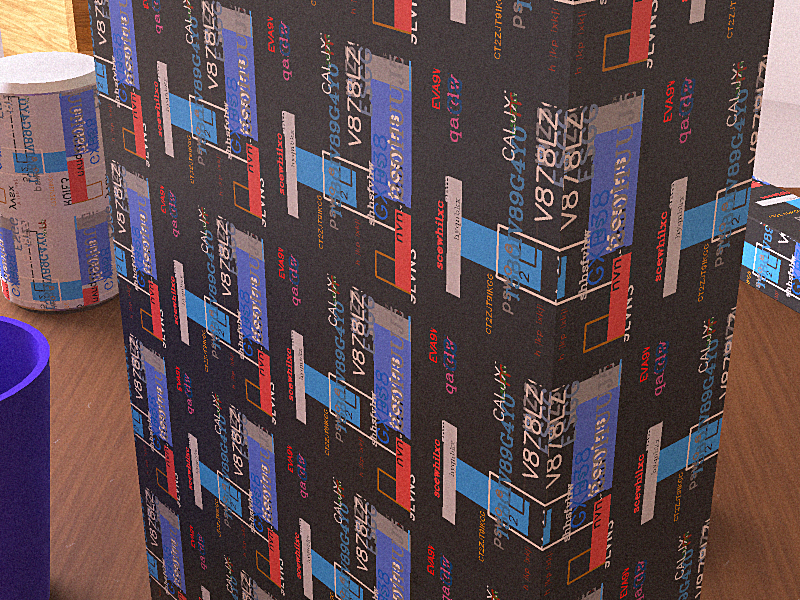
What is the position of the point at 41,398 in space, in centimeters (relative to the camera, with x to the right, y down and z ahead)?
(-11.5, 3.1, 41.0)

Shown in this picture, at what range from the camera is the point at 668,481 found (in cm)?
29.0

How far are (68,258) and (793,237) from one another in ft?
1.204

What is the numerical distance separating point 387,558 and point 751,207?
0.436 m

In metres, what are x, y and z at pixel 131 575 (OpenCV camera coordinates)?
(-0.098, 0.100, 0.466)

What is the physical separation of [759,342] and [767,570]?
185 millimetres

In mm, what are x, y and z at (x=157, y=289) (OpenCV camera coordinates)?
(-71, -3, 373)

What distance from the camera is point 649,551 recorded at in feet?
0.969

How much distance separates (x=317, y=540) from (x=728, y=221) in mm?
141

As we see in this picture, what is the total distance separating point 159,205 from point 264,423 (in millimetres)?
68

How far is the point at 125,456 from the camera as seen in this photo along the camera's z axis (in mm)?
538

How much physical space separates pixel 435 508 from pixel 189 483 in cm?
12.5

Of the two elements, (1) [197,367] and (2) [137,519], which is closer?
(1) [197,367]

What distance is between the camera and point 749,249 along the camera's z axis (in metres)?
0.683

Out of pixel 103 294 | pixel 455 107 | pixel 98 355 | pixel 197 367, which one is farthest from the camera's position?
pixel 103 294

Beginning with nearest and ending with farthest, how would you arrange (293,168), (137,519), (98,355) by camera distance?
(293,168)
(137,519)
(98,355)

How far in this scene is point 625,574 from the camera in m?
0.292

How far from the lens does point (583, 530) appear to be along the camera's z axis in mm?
274

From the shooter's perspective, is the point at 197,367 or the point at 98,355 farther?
the point at 98,355

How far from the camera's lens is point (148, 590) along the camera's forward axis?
458mm

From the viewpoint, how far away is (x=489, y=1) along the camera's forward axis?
233mm

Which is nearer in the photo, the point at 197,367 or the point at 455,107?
the point at 455,107

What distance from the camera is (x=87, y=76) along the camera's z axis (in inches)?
24.42
